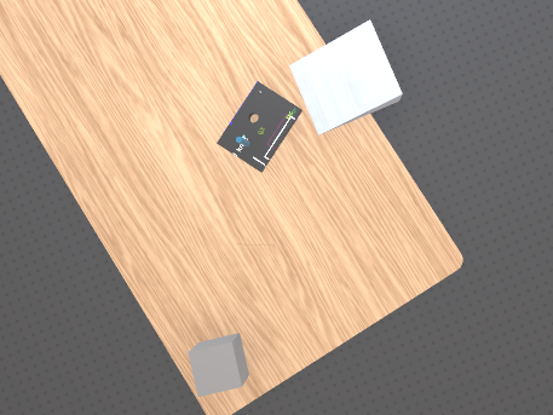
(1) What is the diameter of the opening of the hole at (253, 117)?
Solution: 0.4 inches
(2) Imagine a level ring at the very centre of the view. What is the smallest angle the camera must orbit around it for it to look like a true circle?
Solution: 7°
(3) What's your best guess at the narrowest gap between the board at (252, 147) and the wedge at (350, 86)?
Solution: 0.2 inches
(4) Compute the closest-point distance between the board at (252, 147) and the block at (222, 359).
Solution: 6.2 inches
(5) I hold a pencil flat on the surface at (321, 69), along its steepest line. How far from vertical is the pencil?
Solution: 62°
